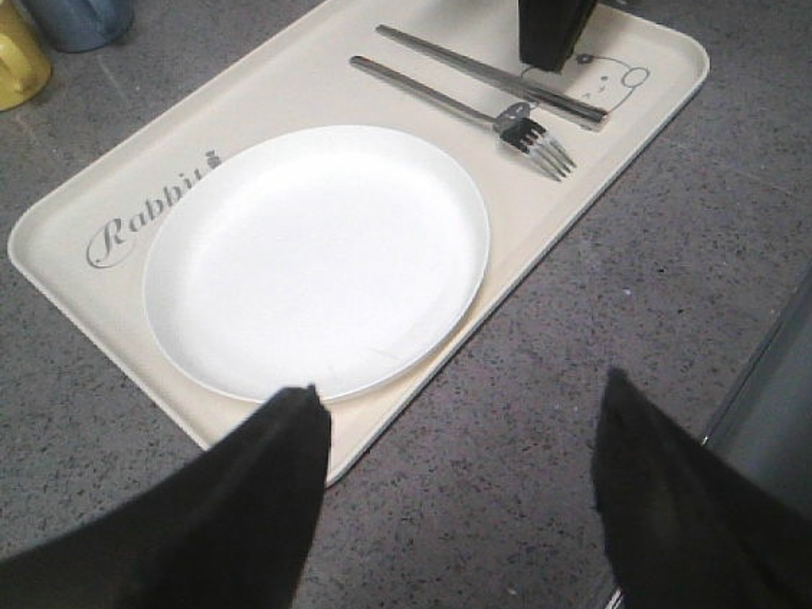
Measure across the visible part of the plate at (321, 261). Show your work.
Actual span ≈ 18.1 cm
Edges: (146, 266), (486, 259)
Span in the image = √((486 - 146)² + (266 - 259)²) = 340 px
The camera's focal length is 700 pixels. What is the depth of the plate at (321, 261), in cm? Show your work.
Distance = focal length · actual span / span in the image = 700 · 18.1 / 340 = 37.3 cm
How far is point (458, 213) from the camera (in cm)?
39.2
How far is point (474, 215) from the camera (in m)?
0.385
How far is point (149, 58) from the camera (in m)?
0.525
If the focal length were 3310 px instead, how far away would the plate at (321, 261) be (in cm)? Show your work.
Distance = focal length · actual span / span in the image = 3310 · 18.1 / 340 = 176.2 cm
